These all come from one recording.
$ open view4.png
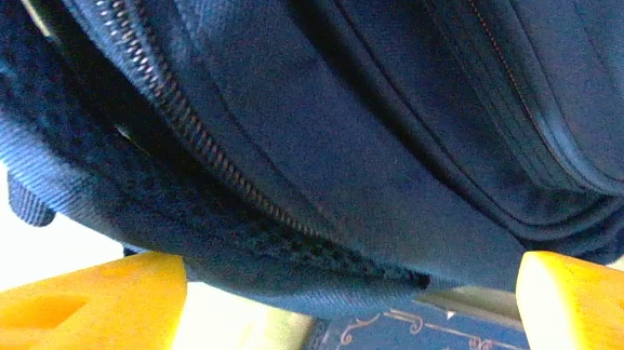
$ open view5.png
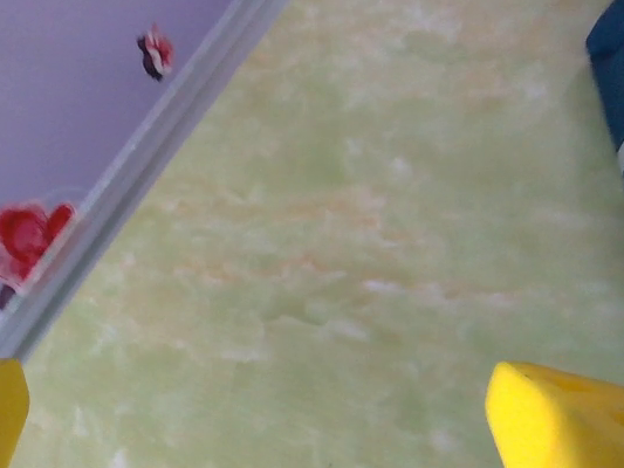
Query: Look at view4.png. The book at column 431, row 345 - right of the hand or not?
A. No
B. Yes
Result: B
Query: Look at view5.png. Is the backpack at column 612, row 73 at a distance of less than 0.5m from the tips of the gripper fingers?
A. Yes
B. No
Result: A
